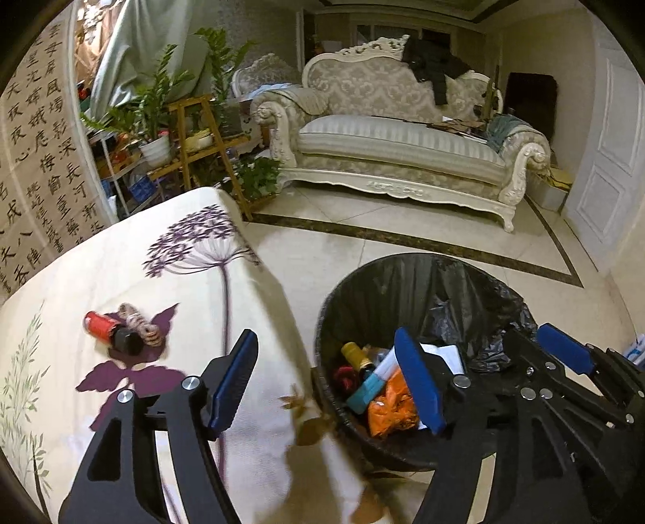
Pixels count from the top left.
**Question:** Compare the surface at (x=269, y=375) with the surface at (x=306, y=446): which one is closer to the camera?
**Answer:** The surface at (x=306, y=446).

**Question:** Judge whether the surface at (x=429, y=302) lies more than 60 centimetres away from the camera.
**Answer:** No.

**Question:** how far away is the surface at (x=170, y=115) from the camera in this shot
[centimetres] Roughly is fine.
**Answer:** Roughly 87 centimetres.

**Question:** closest to cam between the surface at (x=246, y=68) and the surface at (x=186, y=217)?
**Answer:** The surface at (x=186, y=217).

**Question:** Give me the depth of the surface at (x=185, y=337). [centimetres] Roughly is fine.
**Answer:** Roughly 16 centimetres.

**Question:** distance from the surface at (x=186, y=217) to the surface at (x=429, y=302), in centimetres? Roughly is fine.
**Answer:** Roughly 34 centimetres.

